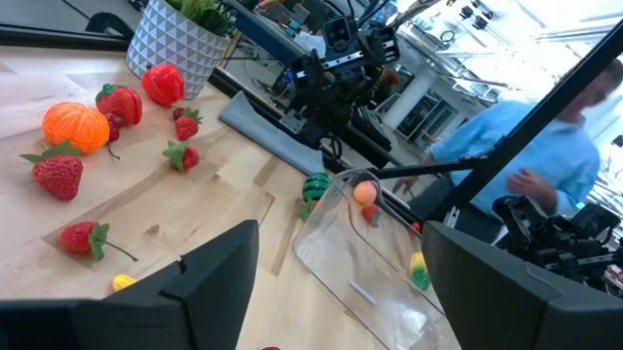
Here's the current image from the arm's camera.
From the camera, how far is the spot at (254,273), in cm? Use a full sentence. In this image, the depth of the spot at (254,273) is roughly 9.9 cm.
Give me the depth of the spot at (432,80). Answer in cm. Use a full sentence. The spot at (432,80) appears at a camera distance of 376.5 cm.
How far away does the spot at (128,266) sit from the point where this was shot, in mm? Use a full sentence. Measured from the camera, the spot at (128,266) is 217 mm away.
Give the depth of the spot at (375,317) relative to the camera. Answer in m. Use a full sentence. Relative to the camera, the spot at (375,317) sits at a depth of 0.322 m.
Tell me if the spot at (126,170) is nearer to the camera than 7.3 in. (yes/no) no
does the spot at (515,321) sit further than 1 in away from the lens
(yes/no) yes
